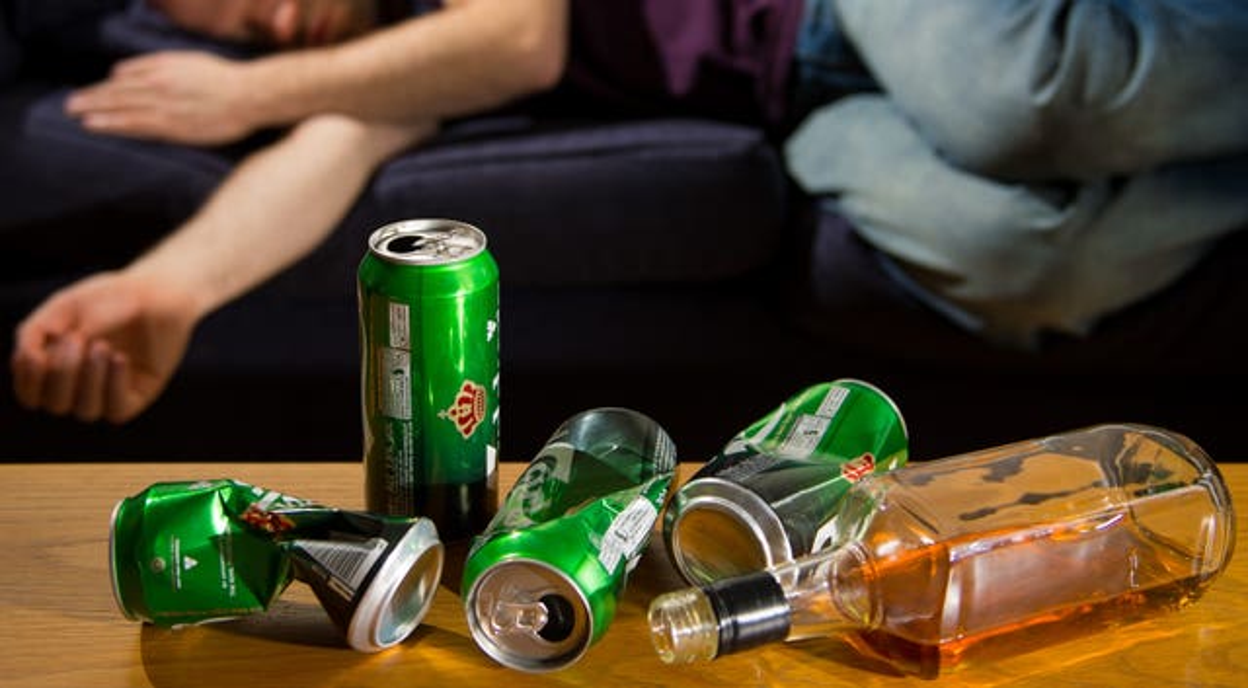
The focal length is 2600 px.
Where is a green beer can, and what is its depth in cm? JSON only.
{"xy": [266, 558], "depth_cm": 119.7}
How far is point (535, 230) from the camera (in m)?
1.877
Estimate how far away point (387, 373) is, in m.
1.258
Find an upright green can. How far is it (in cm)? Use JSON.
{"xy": [429, 373], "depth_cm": 125.2}
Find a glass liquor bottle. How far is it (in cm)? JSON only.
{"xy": [983, 554], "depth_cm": 119.0}
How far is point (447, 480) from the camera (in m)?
1.284
